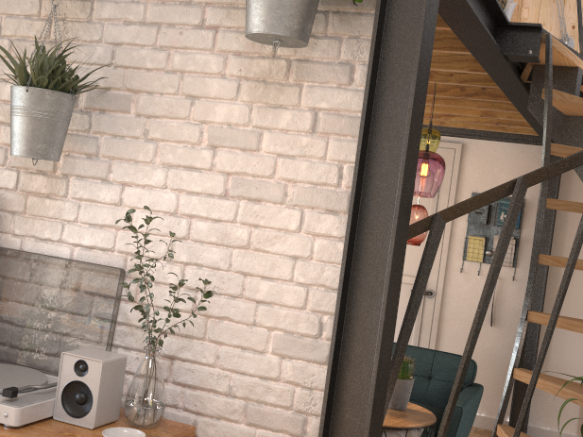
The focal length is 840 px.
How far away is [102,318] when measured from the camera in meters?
2.60

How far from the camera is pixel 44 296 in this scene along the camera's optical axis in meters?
2.68

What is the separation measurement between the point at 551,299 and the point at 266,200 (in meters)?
4.79

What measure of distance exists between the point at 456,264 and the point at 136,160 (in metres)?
4.75

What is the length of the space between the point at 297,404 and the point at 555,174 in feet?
3.19

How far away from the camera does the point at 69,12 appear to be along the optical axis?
2707mm

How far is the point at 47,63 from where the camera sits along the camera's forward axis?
2.55 m

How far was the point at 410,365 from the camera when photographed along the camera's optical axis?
14.6ft

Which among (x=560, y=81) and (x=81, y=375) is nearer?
(x=81, y=375)

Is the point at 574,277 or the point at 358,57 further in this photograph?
the point at 574,277

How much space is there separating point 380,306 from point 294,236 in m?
0.33

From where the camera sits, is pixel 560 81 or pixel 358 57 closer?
pixel 358 57

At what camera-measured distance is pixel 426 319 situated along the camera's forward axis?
6991mm

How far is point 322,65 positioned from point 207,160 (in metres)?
0.45

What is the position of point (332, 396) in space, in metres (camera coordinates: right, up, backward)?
(0.11, -0.48, -2.27)

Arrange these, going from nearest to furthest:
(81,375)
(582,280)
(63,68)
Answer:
(81,375) → (63,68) → (582,280)

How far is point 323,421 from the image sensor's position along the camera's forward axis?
2241 millimetres

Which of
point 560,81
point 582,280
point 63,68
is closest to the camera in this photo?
point 63,68

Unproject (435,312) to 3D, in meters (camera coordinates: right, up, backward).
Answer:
(1.20, -0.79, -6.97)

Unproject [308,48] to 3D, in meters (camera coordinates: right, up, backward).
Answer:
(0.05, 0.49, -2.39)

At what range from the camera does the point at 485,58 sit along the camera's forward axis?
3468 millimetres

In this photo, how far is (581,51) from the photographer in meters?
4.27

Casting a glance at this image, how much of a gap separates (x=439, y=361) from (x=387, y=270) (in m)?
3.51
